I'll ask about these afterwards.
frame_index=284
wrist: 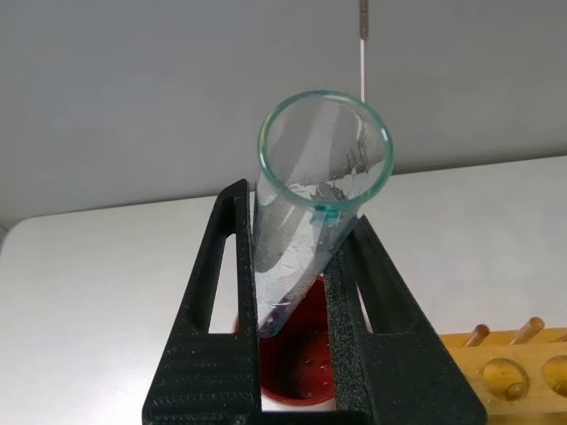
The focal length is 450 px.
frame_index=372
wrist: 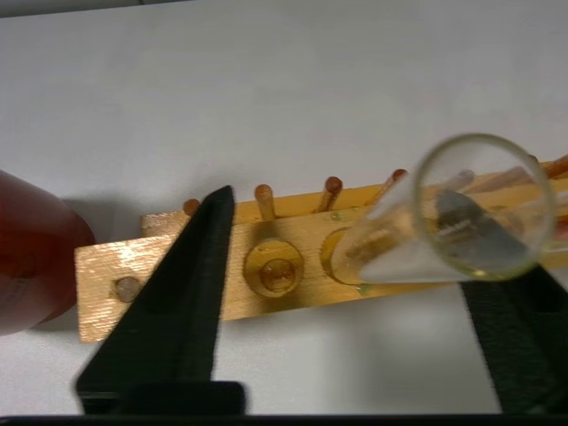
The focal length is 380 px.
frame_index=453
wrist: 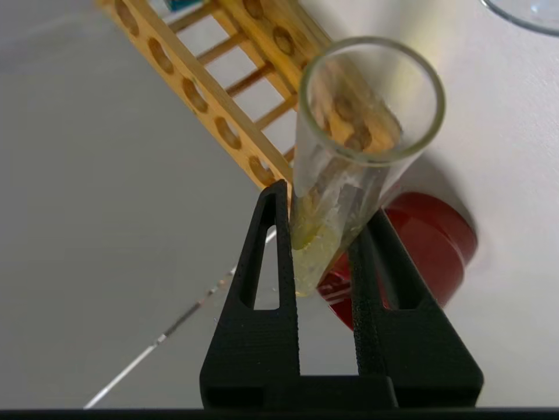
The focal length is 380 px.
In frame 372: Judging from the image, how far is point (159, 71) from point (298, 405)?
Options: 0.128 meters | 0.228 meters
0.228 meters
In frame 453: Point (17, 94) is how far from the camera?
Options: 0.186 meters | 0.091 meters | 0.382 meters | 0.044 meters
0.382 meters
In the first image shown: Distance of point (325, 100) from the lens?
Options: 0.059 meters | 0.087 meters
0.087 meters
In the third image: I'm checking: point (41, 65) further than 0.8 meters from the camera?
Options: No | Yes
No
